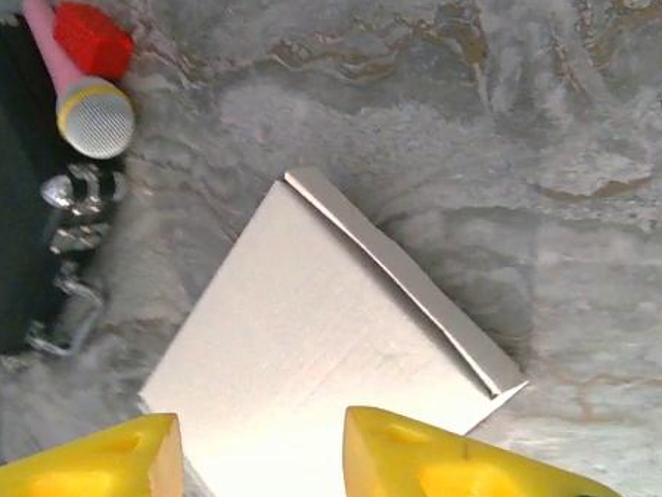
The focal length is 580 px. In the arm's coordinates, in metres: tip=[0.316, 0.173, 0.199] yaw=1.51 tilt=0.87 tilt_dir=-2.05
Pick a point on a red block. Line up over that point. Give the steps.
Red block: at (95, 39)
Where the gripper would land: (613, 267)
Gap right in the picture ≈ -0.307 m
Gap up in the picture ≈ 0.124 m
Picture right, in the arm's axes = (cos(yaw), sin(yaw)) = (cos(1.51), sin(1.51)) = (0.061, 0.998)
Picture up, in the arm's axes = (-sin(yaw), cos(yaw)) = (-0.998, 0.061)
Move = gap right · picture right + gap up · picture up = -0.307 · (0.061, 0.998) + 0.124 · (-0.998, 0.061) = (-0.142, -0.299) m
New position = tip + move = (0.316, 0.173) + (-0.142, -0.299) = (0.174, -0.126) m
Distance to move = √((-0.142)² + (-0.299)²) = 0.331 m
Lined up to begin with (within 0.02 m)? 0.331 ≥ 0.02, so no
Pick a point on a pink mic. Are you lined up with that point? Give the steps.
Pink mic: at (86, 87)
Where the gripper would land: (613, 267)
Gap right in the picture ≈ -0.306 m
Gap up in the picture ≈ 0.091 m
Picture right, in the arm's axes = (cos(yaw), sin(yaw)) = (cos(1.51), sin(1.51)) = (0.061, 0.998)
Picture up, in the arm's axes = (-sin(yaw), cos(yaw)) = (-0.998, 0.061)
Move = gap right · picture right + gap up · picture up = -0.306 · (0.061, 0.998) + 0.091 · (-0.998, 0.061) = (-0.109, -0.300) m
New position = tip + move = (0.316, 0.173) + (-0.109, -0.300) = (0.207, -0.127) m
Distance to move = √((-0.109)² + (-0.300)²) = 0.319 m
Lined up (within 0.02 m)? 0.319 ≥ 0.02, so no
